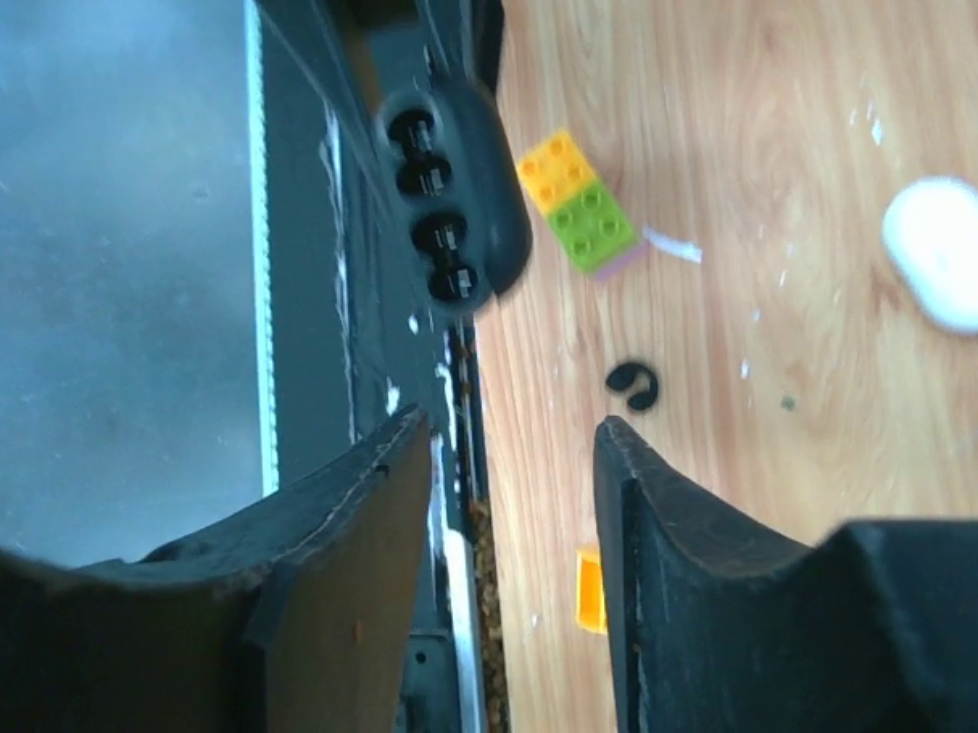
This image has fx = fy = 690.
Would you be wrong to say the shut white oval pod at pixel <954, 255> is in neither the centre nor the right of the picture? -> Yes.
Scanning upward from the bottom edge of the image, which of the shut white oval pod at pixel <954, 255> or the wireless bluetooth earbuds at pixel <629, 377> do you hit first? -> The wireless bluetooth earbuds.
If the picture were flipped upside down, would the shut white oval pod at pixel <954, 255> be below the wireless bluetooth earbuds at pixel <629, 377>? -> Yes.
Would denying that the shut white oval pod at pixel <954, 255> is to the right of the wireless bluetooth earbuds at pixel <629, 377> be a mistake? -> Yes.
